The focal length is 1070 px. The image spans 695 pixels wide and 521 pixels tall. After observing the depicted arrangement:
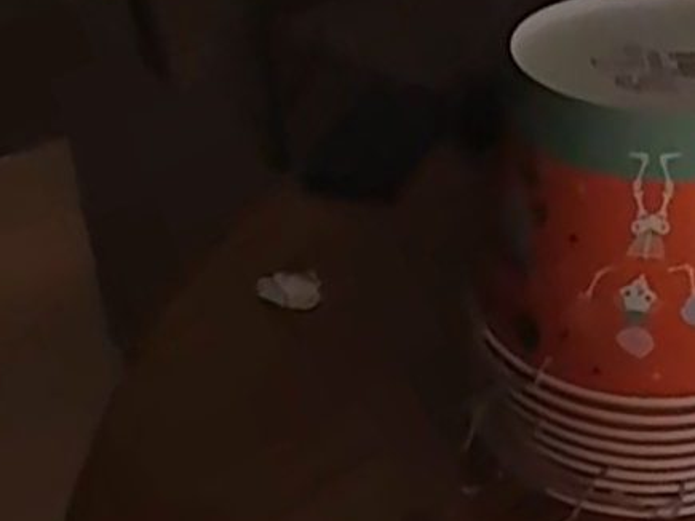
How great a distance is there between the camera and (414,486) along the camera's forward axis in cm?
53.3

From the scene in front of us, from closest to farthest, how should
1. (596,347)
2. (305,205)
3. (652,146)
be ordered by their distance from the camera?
(652,146), (596,347), (305,205)

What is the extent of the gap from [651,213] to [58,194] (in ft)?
1.657

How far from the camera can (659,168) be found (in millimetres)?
415

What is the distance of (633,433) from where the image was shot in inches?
18.96

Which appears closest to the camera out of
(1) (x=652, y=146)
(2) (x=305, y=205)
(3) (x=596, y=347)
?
(1) (x=652, y=146)

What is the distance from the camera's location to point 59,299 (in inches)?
33.68

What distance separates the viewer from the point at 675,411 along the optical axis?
47.4 cm

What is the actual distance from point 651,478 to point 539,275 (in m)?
0.115

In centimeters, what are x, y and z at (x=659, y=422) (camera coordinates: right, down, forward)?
(14.1, 7.3, 47.8)

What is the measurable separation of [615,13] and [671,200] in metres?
0.105

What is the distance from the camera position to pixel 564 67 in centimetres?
46.3

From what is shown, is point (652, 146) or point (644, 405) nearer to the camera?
point (652, 146)

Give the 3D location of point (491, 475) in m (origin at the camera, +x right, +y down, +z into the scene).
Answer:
(0.071, 0.106, 0.528)

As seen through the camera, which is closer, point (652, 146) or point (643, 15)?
point (652, 146)

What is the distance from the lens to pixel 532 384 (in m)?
0.483

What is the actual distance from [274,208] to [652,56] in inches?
16.51

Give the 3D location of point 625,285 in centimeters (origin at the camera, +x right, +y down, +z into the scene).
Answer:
(11.6, 1.0, 44.1)

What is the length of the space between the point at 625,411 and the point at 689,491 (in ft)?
0.193

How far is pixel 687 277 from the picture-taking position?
438mm

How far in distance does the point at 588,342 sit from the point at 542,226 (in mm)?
56

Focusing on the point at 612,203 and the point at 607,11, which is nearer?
the point at 612,203

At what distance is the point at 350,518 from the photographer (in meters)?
0.526
